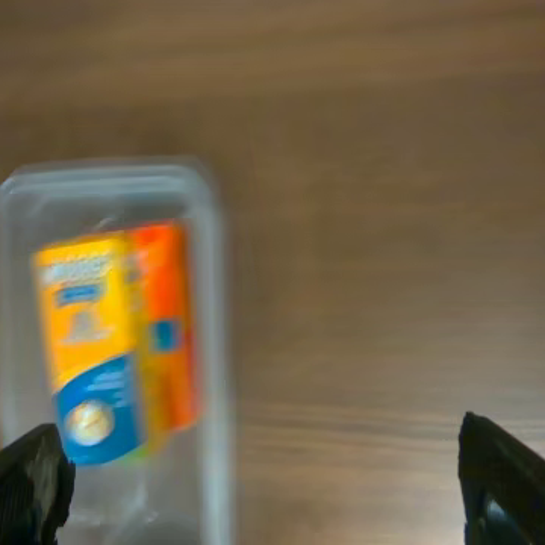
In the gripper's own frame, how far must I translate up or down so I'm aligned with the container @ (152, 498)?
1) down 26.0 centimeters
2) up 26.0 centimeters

1

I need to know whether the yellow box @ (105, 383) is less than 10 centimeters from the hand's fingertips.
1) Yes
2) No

2

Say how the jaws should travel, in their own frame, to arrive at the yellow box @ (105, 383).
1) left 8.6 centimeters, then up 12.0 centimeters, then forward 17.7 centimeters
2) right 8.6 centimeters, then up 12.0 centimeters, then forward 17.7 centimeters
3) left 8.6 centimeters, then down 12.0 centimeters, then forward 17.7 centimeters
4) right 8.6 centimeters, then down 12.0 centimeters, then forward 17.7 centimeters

3

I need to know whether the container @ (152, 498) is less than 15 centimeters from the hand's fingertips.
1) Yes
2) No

2

